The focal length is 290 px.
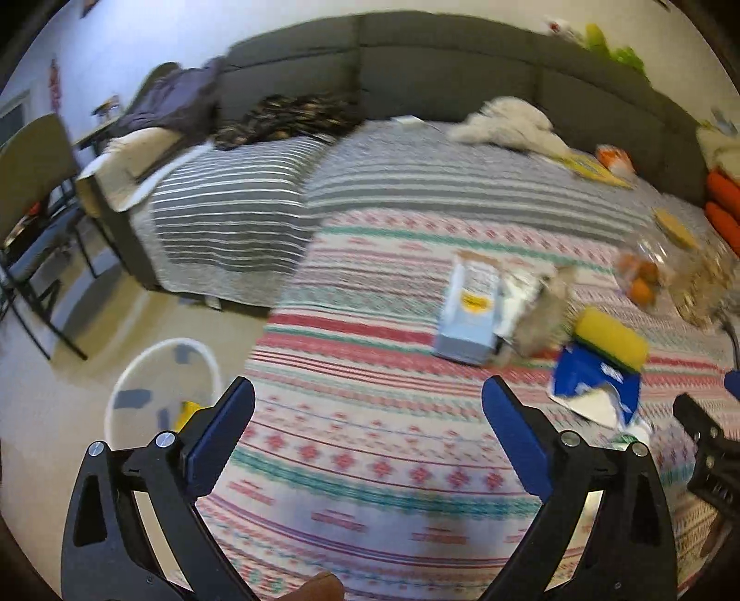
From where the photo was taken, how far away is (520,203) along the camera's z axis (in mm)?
382

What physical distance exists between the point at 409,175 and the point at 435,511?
0.436 metres

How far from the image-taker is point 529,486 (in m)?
0.062

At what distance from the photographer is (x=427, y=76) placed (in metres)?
0.639

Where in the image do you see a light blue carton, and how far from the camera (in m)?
(469,310), 0.240 m

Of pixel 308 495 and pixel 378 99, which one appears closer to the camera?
pixel 308 495

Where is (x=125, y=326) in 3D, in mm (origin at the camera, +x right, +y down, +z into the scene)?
(-837, 83, 707)

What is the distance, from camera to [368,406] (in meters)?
0.219

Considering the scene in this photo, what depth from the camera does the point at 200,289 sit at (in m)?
0.667

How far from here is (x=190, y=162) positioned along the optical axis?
0.576 m

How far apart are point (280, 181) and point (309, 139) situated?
23.5cm

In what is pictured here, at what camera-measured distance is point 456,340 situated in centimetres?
22.4

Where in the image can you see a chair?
(32, 194)

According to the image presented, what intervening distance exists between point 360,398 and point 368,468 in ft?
0.195

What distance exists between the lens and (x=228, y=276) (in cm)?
59.9

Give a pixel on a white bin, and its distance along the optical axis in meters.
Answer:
[138, 398], 0.267 meters

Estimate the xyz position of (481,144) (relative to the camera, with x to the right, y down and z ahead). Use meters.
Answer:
(0.242, -0.343, 0.520)

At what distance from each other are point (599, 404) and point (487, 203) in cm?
32.2

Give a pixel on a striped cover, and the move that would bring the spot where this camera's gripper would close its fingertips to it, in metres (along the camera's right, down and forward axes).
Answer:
(286, 199), offset (-0.143, -0.211, 0.322)

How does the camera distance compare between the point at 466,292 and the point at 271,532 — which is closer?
the point at 271,532

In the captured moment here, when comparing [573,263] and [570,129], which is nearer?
[573,263]
